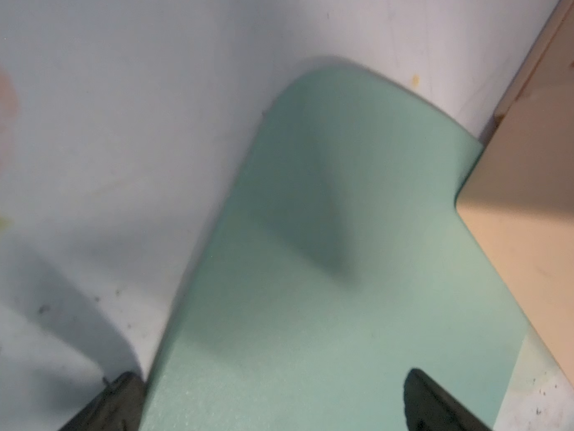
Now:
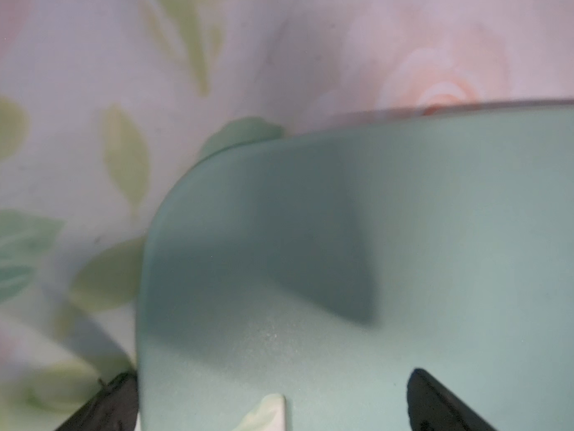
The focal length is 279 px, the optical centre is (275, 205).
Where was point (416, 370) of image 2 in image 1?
on the gripper
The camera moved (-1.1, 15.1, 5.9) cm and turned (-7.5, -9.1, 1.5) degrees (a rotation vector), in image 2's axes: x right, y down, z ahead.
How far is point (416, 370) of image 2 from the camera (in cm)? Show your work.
Match in image 1: it moves with the camera, so can't triangulate
Estimated depth ≈ 9.0 cm
